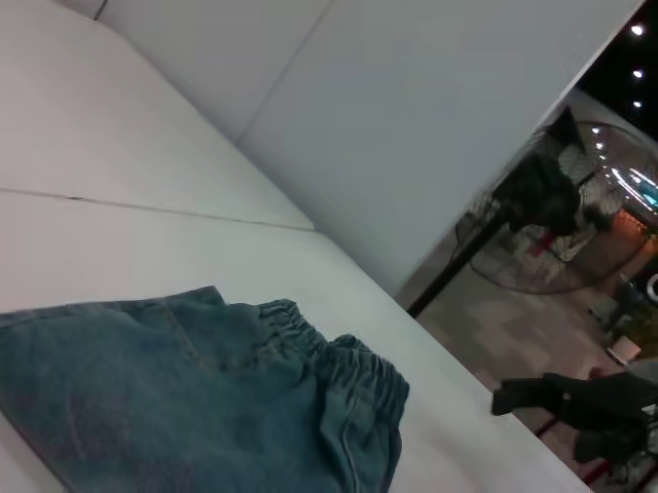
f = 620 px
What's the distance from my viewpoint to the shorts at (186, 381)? about 41.9 centimeters
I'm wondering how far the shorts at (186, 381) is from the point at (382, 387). about 15.9 centimeters
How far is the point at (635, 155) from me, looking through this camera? about 340.5 centimeters
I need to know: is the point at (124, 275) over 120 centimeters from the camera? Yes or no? no
